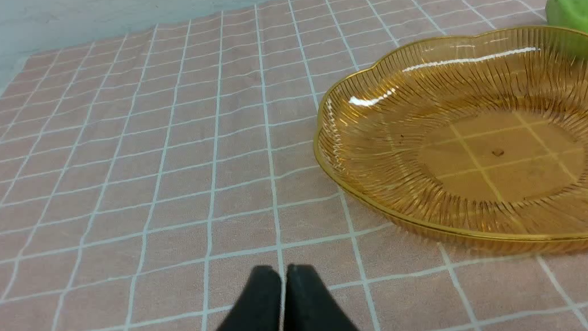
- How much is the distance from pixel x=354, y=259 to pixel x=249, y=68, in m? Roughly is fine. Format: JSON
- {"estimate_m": 0.29}
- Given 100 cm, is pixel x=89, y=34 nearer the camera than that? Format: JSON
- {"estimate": true}
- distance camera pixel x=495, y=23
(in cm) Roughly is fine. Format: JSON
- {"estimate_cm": 53}
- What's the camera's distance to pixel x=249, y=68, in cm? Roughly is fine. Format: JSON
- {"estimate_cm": 54}
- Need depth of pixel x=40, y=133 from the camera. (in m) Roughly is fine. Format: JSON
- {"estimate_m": 0.49}
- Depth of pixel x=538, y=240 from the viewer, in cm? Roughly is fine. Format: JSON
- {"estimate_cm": 25}
